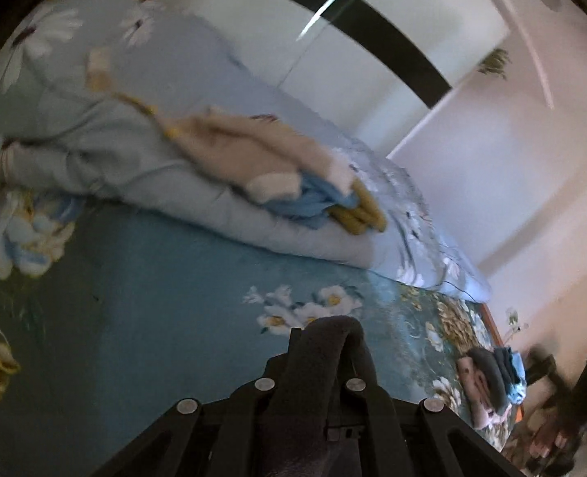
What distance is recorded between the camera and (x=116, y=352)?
0.20 metres

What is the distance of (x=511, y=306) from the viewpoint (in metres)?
1.54

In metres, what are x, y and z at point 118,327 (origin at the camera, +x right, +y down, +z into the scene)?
(-0.197, 0.092, 0.220)

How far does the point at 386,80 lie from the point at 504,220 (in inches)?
65.51

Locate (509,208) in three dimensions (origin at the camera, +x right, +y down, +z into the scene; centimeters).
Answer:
(203.6, -35.9, 174.0)

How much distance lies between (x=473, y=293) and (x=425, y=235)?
1.071 ft

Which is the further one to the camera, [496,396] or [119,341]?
[496,396]

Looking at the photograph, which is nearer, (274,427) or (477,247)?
(274,427)

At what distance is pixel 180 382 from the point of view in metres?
0.22

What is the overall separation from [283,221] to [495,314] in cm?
229.3

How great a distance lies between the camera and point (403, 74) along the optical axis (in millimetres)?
1345

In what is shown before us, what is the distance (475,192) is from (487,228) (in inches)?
16.89

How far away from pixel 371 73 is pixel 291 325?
5.436 feet

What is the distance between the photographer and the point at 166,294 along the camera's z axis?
28.2 centimetres

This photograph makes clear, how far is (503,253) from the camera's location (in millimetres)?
1735

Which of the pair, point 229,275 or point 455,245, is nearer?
point 229,275

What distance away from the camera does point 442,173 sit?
253.7 cm

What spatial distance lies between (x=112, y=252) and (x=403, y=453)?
0.35 meters

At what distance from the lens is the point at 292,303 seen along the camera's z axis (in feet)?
1.28

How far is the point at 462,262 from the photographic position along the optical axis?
954 millimetres

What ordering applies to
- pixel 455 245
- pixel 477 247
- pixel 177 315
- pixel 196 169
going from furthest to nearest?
pixel 477 247 > pixel 455 245 > pixel 196 169 > pixel 177 315

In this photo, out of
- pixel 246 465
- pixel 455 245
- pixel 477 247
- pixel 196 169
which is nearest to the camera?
pixel 246 465

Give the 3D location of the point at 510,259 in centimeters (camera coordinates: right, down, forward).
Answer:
(195.3, 11.8, 165.3)
